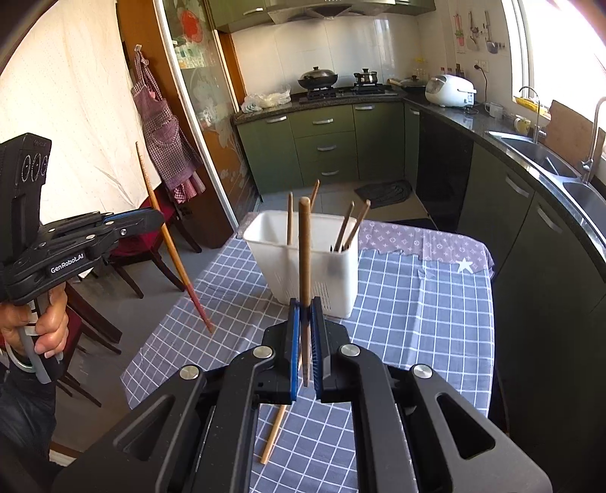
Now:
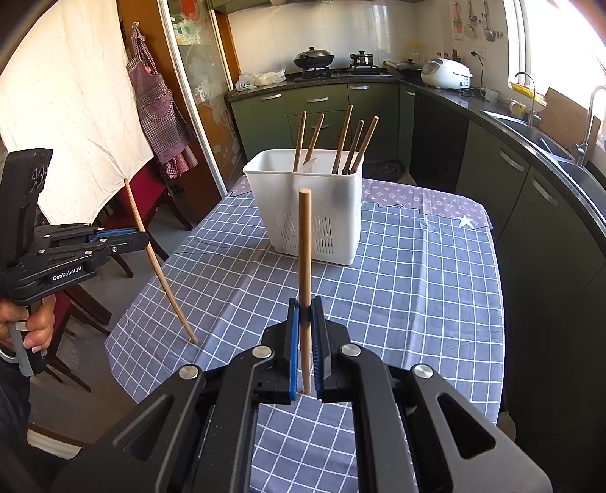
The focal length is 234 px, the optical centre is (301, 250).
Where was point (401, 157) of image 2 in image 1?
[408, 177]
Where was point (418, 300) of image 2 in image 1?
[409, 353]
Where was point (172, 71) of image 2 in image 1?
[176, 96]
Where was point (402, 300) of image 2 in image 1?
[393, 354]
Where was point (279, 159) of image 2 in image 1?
[277, 220]
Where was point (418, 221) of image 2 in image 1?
[416, 269]
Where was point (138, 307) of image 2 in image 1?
[151, 347]
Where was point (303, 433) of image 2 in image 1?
[299, 466]
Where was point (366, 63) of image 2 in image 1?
[370, 81]
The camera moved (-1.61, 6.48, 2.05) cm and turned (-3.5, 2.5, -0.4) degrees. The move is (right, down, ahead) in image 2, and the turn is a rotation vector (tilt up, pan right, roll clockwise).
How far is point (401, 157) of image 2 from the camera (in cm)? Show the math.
Match in image 1: (408, 177)
Lens distortion: too large to triangulate
Estimated depth ≈ 172.3 cm
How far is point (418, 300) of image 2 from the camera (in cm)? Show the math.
Match in image 1: (409, 353)
Lens distortion: too large to triangulate
Estimated depth ≈ 28.8 cm
